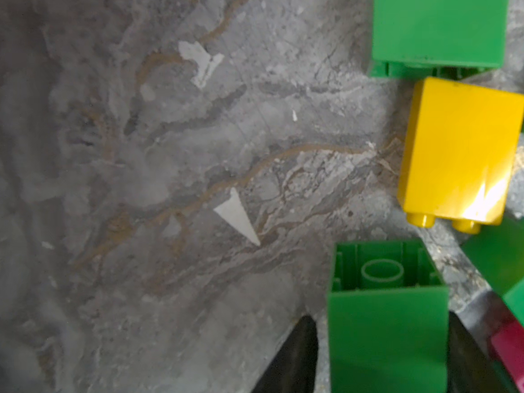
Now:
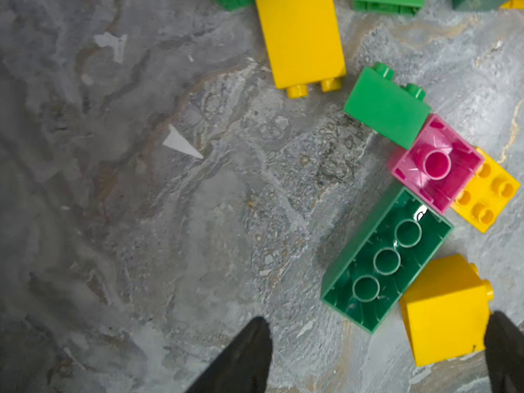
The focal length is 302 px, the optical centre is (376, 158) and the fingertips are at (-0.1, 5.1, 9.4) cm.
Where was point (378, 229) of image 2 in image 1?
out of view
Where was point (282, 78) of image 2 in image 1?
[415, 201]
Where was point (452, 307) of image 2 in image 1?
out of view
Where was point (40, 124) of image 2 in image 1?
[59, 127]
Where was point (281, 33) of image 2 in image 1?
[440, 143]
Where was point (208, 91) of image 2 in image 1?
[300, 165]
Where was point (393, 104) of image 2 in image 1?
out of view
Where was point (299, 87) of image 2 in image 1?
[426, 216]
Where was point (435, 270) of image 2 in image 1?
out of view
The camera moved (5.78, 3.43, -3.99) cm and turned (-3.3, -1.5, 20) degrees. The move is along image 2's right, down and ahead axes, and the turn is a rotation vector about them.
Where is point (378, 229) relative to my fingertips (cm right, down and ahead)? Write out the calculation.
Same point in image 1: out of view, so can't triangulate
Estimated depth ~ 15.1 cm
Right of the camera ~ 0.1 cm
Down from the camera ~ 3.3 cm
From the fingertips = (right, down, depth) - fingertips = (0.1, 3.3, 15.1) - (-0.1, 5.1, 9.4) = (0.2, -1.8, 5.7) cm
Between the fingers? no
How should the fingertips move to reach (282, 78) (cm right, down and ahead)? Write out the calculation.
Same point in image 1: (415, 201)
Lens distortion: small
Corrected for the turn = (415, 201) rotated by (3.3, 1.5, -20) degrees = (432, 167)
Disparity in x = 432 - 282 = 150 px
Pixels from centre = 432 - 376 = 56 px
Depth = (focal length * move right - pixels from centre * move ahead) / disparity = (302 * 5.78 - 56 * (-3.99)) / 150 = (1745.56 - (-223.44)) / 150 = 1969 / 150 = 13.1 cm
Right of the camera ~ -4.1 cm
Down from the camera ~ -3.2 cm
From the fingertips = (right, down, depth) - fingertips = (-4.1, -3.2, 13.1) - (-0.1, 5.1, 9.4) = (-4.0, -8.3, 3.7) cm
Between the fingers? no
